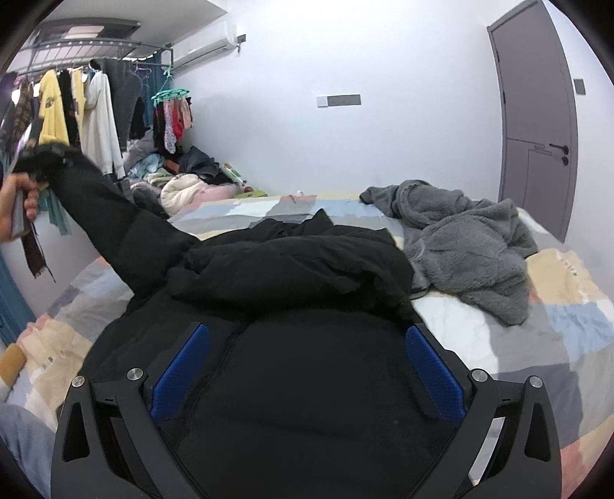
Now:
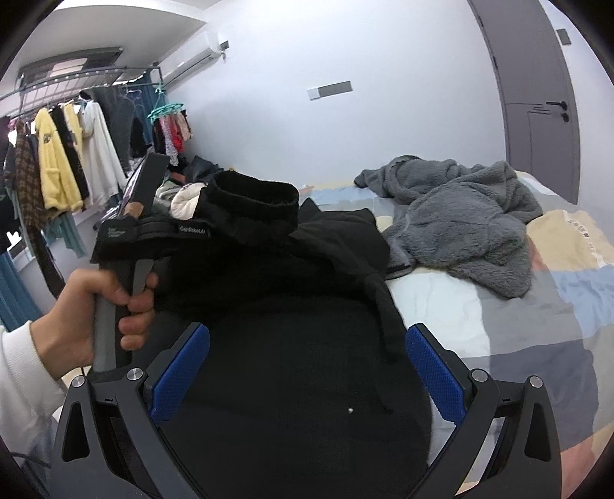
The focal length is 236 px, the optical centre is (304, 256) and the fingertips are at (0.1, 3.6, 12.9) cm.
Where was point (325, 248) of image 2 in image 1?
[367, 266]
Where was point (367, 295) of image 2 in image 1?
[399, 315]
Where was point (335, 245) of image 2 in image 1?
[374, 264]
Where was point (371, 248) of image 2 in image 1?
[401, 270]
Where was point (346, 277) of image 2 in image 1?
[384, 296]
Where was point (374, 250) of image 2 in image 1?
[403, 272]
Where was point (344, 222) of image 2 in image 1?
[372, 241]
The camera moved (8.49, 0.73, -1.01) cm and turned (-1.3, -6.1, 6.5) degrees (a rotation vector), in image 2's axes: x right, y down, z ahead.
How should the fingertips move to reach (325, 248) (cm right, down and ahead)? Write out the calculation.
In image 1: (367, 266)
Lens distortion: small
With the camera's turn undone = (367, 266) rotated by (1.3, 6.1, -6.5) degrees = (395, 252)
Parallax in x = 395 - 325 = 70 px
Pixels from centre = 395 - 304 = 91 px
Depth = (focal length * move right - pixels from centre * move ahead) / parallax = (236 * 8.49 - 91 * (-1.01)) / 70 = (2003.64 - (-91.91)) / 70 = 2095.55 / 70 = 29.9 cm
Right of the camera = (x - centre x) * depth / focal length = (325 - 304) * 29.9 / 236 = 2.7 cm
Down from the camera = (y - centre y) * depth / focal length = (248 - 256) * 29.9 / 236 = -1.0 cm
From the fingertips = (right, down, depth) - fingertips = (2.7, -1.0, 29.9) - (0.1, 3.6, 12.9) = (2.6, -4.6, 17.0) cm
Would the fingertips close on that exact spot? no
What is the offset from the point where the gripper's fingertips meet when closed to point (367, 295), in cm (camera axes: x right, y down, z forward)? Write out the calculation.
In image 1: (399, 315)
Lens distortion: too large to triangulate
Estimated depth ≈ 27.7 cm
Right of the camera ≈ 7.5 cm
Down from the camera ≈ 4.7 cm
From the fingertips = (right, down, depth) - fingertips = (7.5, 4.7, 27.7) - (0.1, 3.6, 12.9) = (7.4, 1.1, 14.8) cm
Would the fingertips close on that exact spot? no
